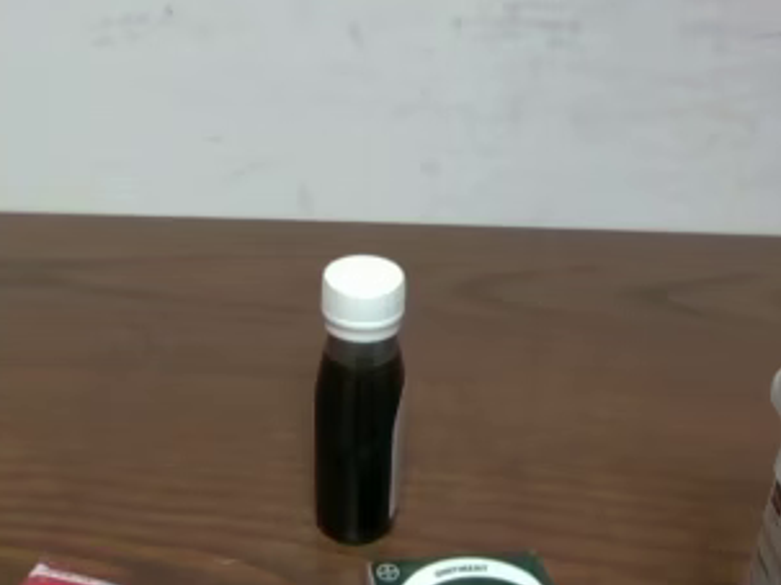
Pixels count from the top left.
1. open gripper how much for the white cap at column 364, row 284? Use cm.
2.8
